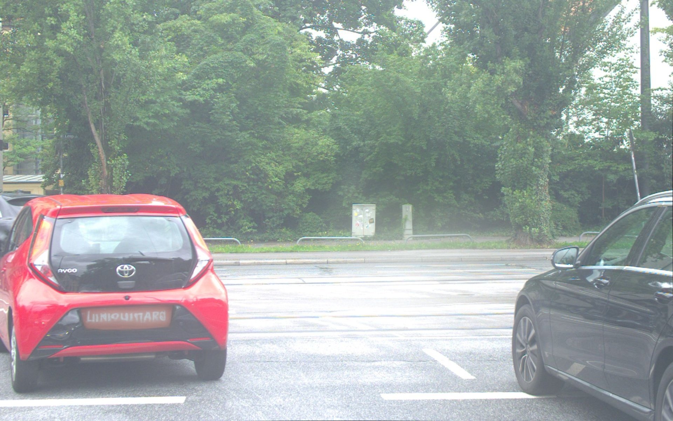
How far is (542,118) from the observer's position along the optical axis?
3150 cm

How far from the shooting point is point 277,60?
38.7 m

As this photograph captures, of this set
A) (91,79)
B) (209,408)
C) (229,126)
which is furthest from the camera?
(229,126)

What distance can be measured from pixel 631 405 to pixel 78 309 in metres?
3.88

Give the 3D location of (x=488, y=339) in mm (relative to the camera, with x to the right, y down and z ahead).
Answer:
(1503, 1293, 11707)

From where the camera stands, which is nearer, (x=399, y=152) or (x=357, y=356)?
(x=357, y=356)

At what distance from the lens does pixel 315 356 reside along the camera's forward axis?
1078 centimetres

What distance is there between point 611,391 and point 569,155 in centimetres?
3169

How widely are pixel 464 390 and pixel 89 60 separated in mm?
22963

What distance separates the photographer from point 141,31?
103 ft

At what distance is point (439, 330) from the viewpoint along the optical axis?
12429 mm

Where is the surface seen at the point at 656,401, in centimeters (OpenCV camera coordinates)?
(168, 101, 626)

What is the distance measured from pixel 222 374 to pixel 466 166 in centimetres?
2984

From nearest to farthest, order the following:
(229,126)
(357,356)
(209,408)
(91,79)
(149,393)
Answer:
(209,408) → (149,393) → (357,356) → (91,79) → (229,126)

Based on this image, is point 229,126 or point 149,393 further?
point 229,126

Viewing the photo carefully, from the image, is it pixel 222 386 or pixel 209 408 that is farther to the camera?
pixel 222 386

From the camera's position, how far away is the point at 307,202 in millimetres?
38258

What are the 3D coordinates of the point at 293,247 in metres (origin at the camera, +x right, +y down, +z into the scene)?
(-1.06, 1.07, 31.48)

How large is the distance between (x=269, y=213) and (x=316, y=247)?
28.4 ft

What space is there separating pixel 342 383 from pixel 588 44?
903 inches

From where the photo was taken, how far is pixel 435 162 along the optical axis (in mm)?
37874

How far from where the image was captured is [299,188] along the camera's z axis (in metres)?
38.6

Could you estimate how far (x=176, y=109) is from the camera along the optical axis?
3584 centimetres
